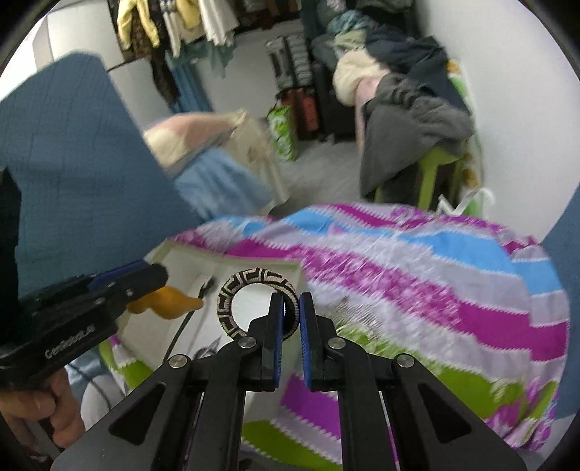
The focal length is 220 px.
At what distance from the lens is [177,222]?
40.8cm

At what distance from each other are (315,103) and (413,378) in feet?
5.414

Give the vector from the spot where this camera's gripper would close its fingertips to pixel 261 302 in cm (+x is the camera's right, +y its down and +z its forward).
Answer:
(-3.4, 3.9, 14.0)

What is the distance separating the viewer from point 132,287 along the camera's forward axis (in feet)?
0.379

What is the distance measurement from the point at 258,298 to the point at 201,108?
96.96 inches

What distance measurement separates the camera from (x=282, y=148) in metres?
1.376

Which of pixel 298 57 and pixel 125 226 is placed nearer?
pixel 125 226

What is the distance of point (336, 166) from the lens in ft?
4.319

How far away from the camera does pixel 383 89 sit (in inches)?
22.05

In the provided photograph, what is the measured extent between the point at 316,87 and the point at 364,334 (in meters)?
1.463

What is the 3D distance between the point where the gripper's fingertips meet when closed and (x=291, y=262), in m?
0.116

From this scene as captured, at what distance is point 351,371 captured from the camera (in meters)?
0.064

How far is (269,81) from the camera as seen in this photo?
1.752 metres

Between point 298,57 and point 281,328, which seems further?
point 298,57

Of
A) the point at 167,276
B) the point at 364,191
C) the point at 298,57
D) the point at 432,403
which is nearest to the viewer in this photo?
the point at 432,403

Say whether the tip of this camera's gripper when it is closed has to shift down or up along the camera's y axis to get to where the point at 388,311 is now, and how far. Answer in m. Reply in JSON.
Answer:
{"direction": "down", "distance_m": 0.060}

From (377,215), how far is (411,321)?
10.86 inches

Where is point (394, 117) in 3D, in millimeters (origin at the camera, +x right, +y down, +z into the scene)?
(327, -382, 550)

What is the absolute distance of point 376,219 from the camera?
0.467m

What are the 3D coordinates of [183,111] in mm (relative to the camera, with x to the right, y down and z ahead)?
(-1177, -1465, 1979)

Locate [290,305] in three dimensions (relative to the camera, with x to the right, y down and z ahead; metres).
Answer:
(0.001, 0.035, 0.119)

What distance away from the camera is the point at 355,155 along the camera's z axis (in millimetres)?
1362

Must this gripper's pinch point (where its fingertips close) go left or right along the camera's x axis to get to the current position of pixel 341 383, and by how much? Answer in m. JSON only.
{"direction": "right", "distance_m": 0.017}

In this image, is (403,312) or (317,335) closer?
(317,335)

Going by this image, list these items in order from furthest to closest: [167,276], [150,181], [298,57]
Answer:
1. [298,57]
2. [150,181]
3. [167,276]

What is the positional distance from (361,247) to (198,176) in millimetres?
387

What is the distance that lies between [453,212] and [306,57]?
130.1 cm
